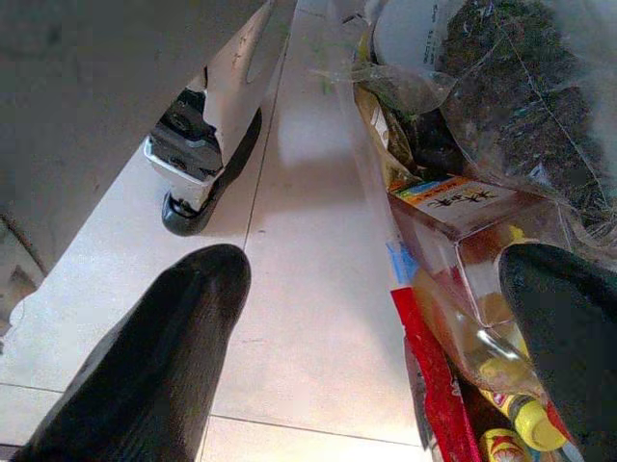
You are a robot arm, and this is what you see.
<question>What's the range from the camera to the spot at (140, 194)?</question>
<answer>0.552m</answer>
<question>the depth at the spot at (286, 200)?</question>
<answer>0.579m</answer>
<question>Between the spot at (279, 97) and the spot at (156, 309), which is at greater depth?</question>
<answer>The spot at (279, 97)</answer>
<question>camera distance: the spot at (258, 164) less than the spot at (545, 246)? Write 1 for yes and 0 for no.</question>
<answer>0</answer>
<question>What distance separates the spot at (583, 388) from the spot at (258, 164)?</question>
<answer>0.524m</answer>
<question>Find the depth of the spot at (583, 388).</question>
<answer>0.074m</answer>
